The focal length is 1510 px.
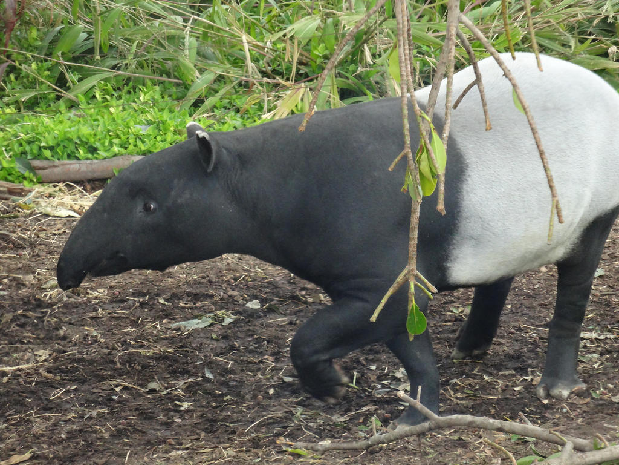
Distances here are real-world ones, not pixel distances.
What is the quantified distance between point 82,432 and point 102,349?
152 cm

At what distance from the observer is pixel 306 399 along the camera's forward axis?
7.01 meters

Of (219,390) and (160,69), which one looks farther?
(160,69)

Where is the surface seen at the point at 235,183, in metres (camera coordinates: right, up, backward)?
(-0.30, 0.20, -6.14)

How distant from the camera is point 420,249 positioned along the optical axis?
235 inches

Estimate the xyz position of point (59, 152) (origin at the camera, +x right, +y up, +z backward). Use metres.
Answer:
(-2.01, 0.64, -12.13)

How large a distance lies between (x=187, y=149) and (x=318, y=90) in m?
3.12

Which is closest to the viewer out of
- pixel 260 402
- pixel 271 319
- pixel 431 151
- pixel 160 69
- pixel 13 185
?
pixel 431 151

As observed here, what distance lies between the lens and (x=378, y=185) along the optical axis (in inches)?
229

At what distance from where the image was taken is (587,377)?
711 cm

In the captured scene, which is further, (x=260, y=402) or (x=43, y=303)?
(x=43, y=303)

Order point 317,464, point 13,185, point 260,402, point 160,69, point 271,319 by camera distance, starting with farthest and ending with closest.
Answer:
point 160,69
point 13,185
point 271,319
point 260,402
point 317,464

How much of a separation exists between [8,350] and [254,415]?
5.86 ft

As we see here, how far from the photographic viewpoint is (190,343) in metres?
8.16

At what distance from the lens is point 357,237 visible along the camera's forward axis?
5.79 meters

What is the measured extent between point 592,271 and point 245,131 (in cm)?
165

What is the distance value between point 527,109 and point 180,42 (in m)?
12.3

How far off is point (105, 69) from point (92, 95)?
1.26ft

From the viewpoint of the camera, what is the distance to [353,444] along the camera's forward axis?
511cm

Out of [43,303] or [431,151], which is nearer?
[431,151]

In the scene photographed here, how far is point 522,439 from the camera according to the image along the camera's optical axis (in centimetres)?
588

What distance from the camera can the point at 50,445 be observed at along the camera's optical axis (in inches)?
244

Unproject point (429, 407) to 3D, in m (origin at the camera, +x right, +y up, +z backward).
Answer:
(0.51, -0.74, -6.36)
